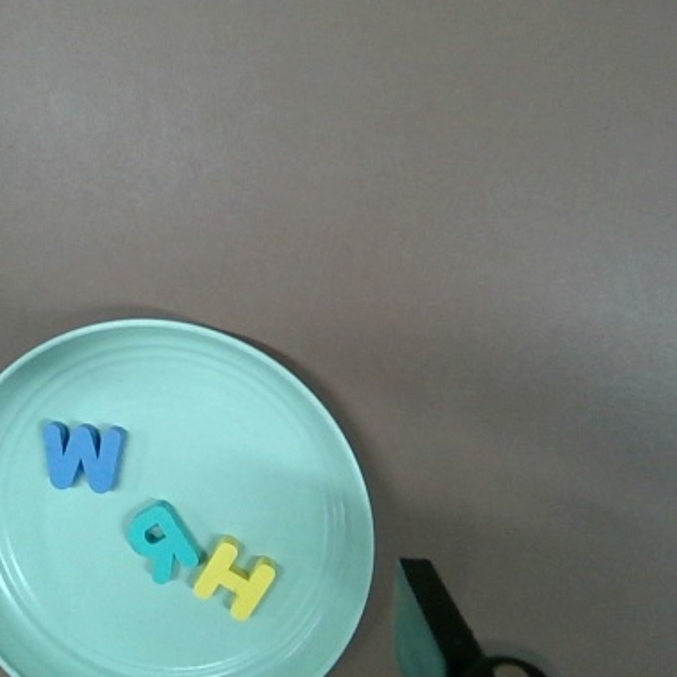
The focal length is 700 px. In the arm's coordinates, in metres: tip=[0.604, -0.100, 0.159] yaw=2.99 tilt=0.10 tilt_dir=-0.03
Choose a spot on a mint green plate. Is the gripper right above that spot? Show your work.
Mint green plate: pixel (233, 440)
Where the gripper would land: (249, 430)
Error right in the picture ≈ -0.007 m
Error up in the picture ≈ -0.005 m
Picture right, in the arm's axes = (cos(yaw), sin(yaw)) = (cos(2.99), sin(2.99)) = (-0.989, 0.151)
Picture up, in the arm's axes = (-sin(yaw), cos(yaw)) = (-0.151, -0.989)
Move = error right * picture right + error up * picture up = -0.007 * (-0.989, 0.151) + (-0.005) * (-0.151, -0.989) = (0.008, 0.004) m
Target = tip + move = (0.604, -0.100) + (0.008, 0.004) = (0.612, -0.096) m
Distance to move = sqrt(0.008^2 + 0.004^2) = 0.009 m
Lined up (within 0.02 m)? 0.009 < 0.02, so yes
